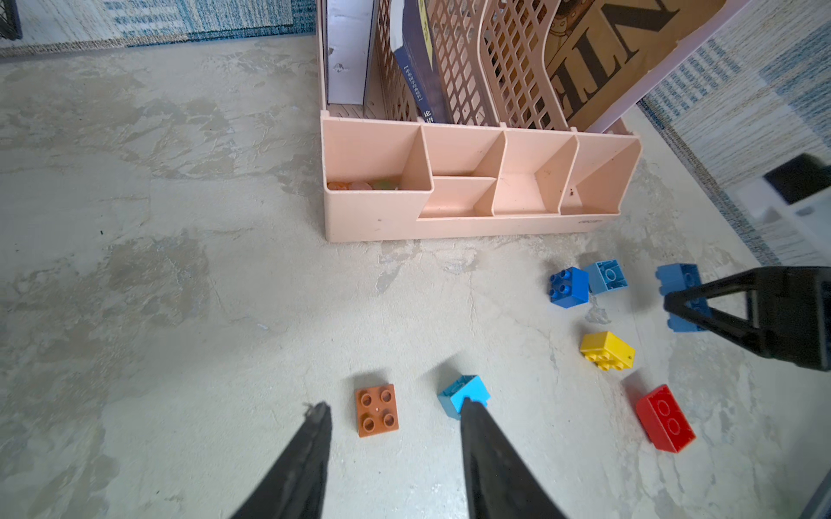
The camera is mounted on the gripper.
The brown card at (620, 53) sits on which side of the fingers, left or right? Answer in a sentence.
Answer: Relative to the end effector, the brown card at (620, 53) falls on the right.
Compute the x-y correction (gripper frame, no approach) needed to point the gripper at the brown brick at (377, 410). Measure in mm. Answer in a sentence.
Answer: The gripper should go 19 millimetres to the left and 118 millimetres down.
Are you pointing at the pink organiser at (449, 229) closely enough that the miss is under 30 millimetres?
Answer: no
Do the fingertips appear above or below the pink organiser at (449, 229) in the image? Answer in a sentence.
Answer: The fingertips appear below the pink organiser at (449, 229) in the image.
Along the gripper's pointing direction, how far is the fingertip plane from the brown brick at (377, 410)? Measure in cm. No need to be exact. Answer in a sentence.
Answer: Counting only the direction the gripper points, the brown brick at (377, 410) is ahead of the jaw tips by 9 centimetres.
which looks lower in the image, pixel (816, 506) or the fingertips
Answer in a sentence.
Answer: Pixel (816, 506) is lower in the image.
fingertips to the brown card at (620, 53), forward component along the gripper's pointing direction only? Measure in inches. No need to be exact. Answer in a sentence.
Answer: The approach depth from the fingertips to the brown card at (620, 53) is about 10 inches.
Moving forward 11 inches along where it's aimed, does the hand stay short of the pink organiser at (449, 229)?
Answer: no
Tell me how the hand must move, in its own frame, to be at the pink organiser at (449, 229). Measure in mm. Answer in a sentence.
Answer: It's 47 millimetres to the right, 23 millimetres down and 203 millimetres forward in the gripper's frame.
